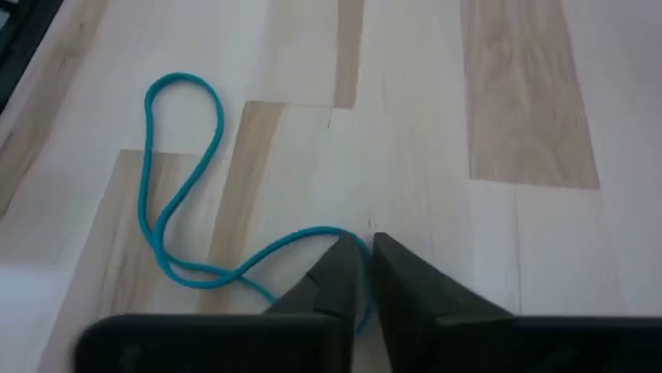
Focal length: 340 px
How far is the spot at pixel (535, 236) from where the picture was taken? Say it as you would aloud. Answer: four inches
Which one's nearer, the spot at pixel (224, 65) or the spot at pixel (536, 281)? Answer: the spot at pixel (536, 281)
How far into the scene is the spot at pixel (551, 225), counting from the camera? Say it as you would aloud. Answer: four inches
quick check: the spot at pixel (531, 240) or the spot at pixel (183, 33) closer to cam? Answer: the spot at pixel (531, 240)
